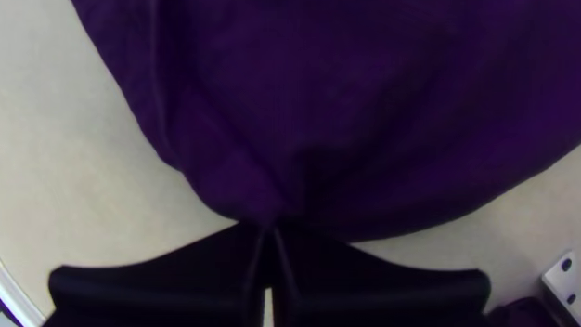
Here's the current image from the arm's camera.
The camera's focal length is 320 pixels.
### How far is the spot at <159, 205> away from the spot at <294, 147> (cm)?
Looks like 6.3 cm.

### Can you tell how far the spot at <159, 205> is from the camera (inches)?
About 4.9 in from the camera.

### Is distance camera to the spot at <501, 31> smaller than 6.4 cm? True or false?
false

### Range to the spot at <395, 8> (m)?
It's about 0.094 m away.

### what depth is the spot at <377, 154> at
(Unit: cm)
Maybe 10.8 cm.

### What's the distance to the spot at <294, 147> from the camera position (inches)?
It's about 4.2 in away.

